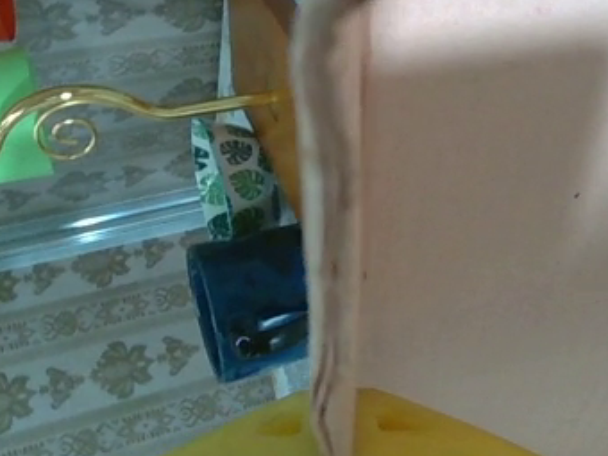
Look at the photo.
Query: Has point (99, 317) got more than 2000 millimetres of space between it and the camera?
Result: No.
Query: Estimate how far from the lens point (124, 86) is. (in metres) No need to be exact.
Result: Approx. 0.69 metres.
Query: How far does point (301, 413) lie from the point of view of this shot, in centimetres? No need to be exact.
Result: Approx. 8 centimetres.
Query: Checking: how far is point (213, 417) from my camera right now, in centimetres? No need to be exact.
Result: Approx. 84 centimetres.
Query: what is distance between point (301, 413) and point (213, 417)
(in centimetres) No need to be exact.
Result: Approx. 79 centimetres.
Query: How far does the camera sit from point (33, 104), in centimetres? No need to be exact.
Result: Approx. 39 centimetres.
